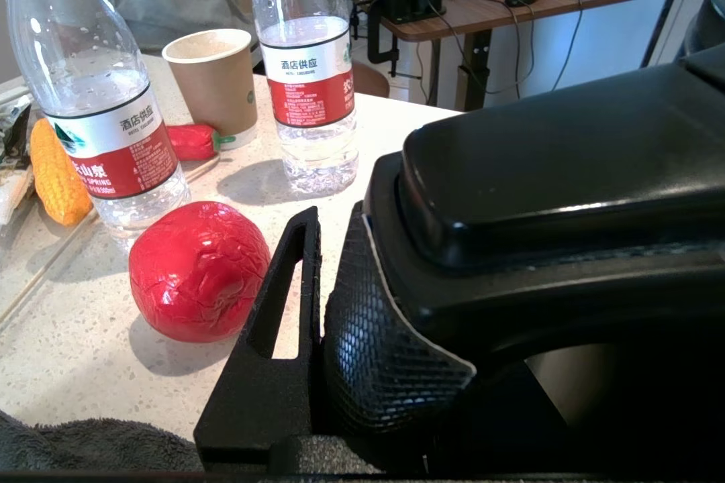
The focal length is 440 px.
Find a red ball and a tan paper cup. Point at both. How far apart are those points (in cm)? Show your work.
Red ball: at (201, 255), depth ≈ 22.5 cm
Tan paper cup: at (206, 56), depth ≈ 40.1 cm
Gap in the image plane ≈ 18.8 cm
Depth gap = 40.1 - 22.5 = 17.6 cm
Straight-line distance = √(gap in the image plane² + depth gap²) = √(18.8² + 17.6²) = 25.8 cm
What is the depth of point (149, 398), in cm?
24.0
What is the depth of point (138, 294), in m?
0.233
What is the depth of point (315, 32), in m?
0.283
